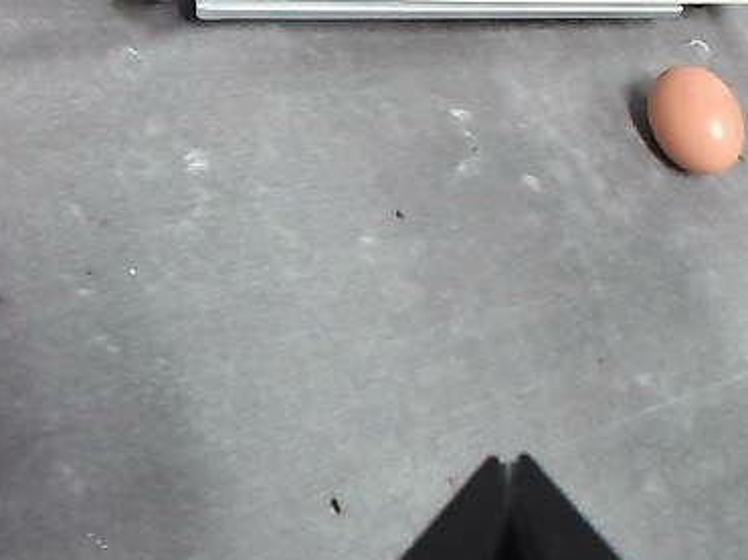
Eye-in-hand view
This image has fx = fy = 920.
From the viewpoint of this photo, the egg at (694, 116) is 0.45 m away.
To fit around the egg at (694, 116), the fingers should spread 0.06 m.
